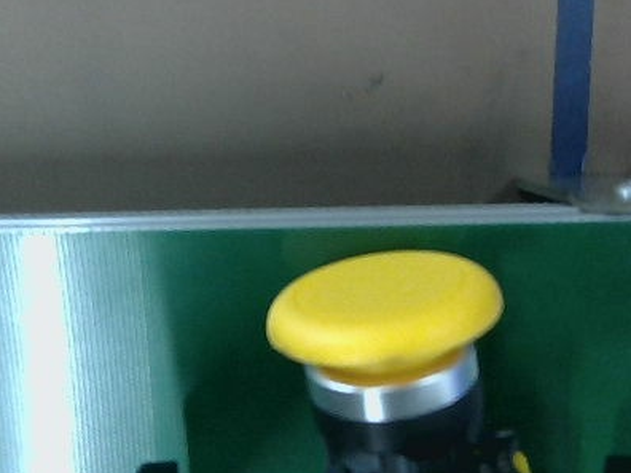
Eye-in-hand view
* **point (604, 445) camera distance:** 15.2 cm
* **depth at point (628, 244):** 14.4 cm
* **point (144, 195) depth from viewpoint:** 22.0 cm
